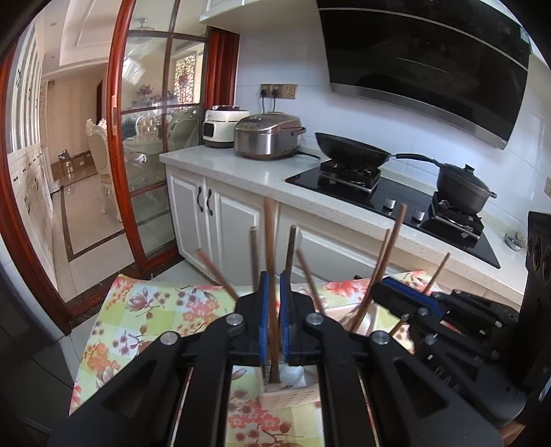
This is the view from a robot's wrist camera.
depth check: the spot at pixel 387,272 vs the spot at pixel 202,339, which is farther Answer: the spot at pixel 387,272
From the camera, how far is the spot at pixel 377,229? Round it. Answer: 51 cm
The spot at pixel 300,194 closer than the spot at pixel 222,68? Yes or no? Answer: yes
